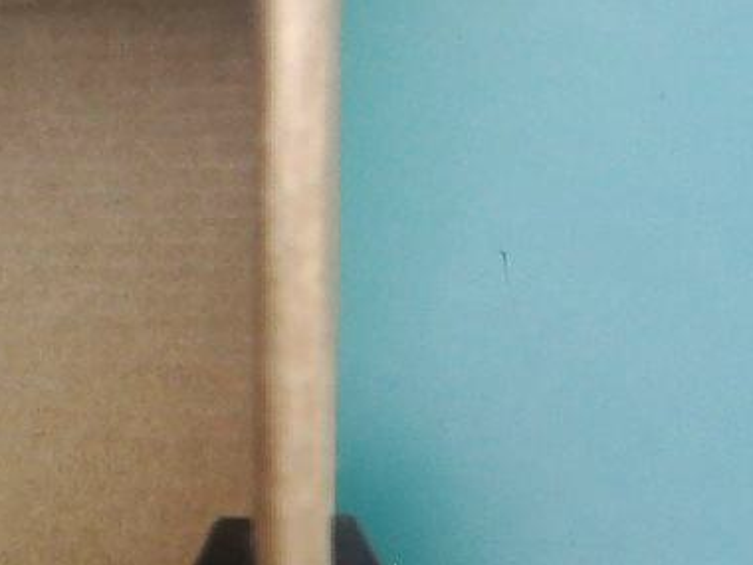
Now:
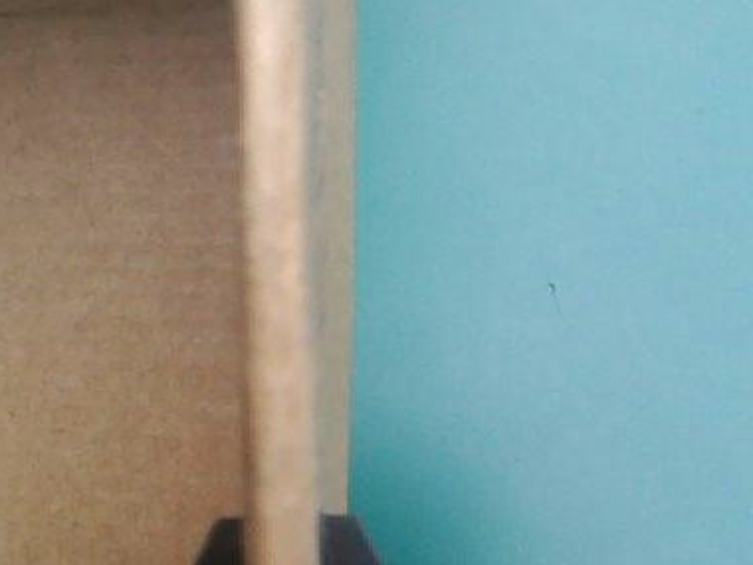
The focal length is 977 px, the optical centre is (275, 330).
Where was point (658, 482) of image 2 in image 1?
[577, 459]
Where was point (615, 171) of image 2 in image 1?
[569, 158]
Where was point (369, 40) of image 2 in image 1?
[347, 9]
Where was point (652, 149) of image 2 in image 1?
[607, 140]
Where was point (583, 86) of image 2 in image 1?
[548, 73]
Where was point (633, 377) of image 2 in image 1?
[564, 357]
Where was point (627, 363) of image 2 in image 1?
[560, 344]
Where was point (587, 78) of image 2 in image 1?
[553, 65]
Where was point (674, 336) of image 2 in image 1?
[608, 321]
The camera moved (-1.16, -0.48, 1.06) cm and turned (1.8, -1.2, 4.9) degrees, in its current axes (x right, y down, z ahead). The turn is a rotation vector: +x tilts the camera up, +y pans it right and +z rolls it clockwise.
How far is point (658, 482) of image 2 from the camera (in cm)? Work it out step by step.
Match in image 1: (577, 459)
Lens distortion: small
With the camera's turn undone = (577, 459) rotated by (-1.8, 1.2, -4.9) degrees = (612, 464)
Shift in x = 612 - 658 = -46 px
Pixels from centre = 612 - 275 = 337 px
Depth = (focal length * move right - pixels from centre * move ahead) / shift = (977 * (-1.16) - 337 * 1.06) / (-46) = (-1133.32 - 357.22) / (-46) = -1490.54 / (-46) = 32.4 cm
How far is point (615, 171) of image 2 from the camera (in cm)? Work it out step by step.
Match in image 1: (569, 158)
Lens distortion: small
With the camera's turn undone = (569, 158) rotated by (-1.8, 1.2, -4.9) degrees = (575, 163)
Shift in x = 575 - 615 = -40 px
Pixels from centre = 575 - 275 = 300 px
Depth = (focal length * move right - pixels from centre * move ahead) / shift = (977 * (-1.16) - 300 * 1.06) / (-40) = (-1133.32 - 318) / (-40) = -1451.32 / (-40) = 36.3 cm
